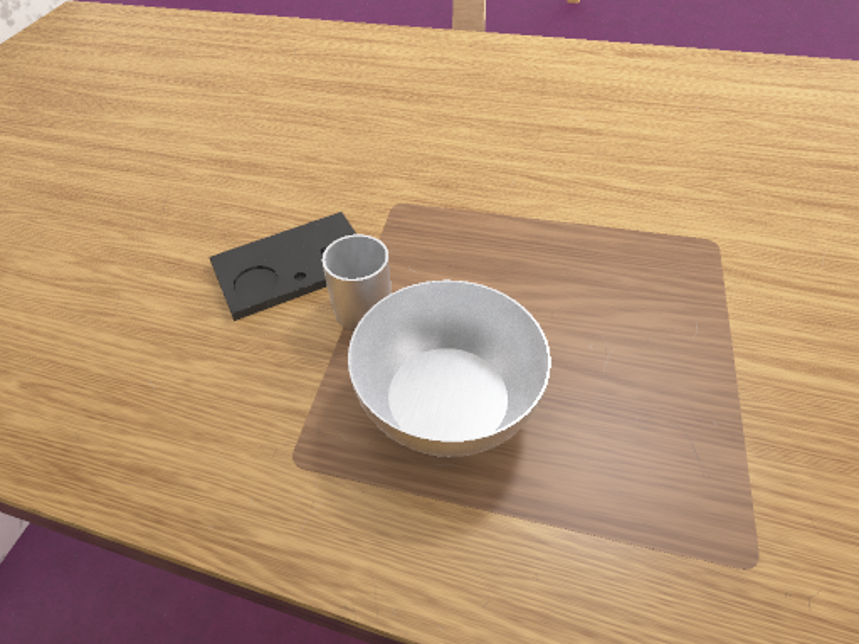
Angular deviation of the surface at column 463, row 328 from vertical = 36 degrees
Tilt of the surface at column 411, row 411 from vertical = 90 degrees
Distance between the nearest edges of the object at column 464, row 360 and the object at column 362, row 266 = 2.1 cm
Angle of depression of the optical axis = 50 degrees
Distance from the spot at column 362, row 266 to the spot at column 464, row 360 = 11.9 cm
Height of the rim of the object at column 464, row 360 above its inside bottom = 5.1 cm
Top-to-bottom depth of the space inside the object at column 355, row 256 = 5.4 cm
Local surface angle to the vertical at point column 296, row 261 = 90 degrees
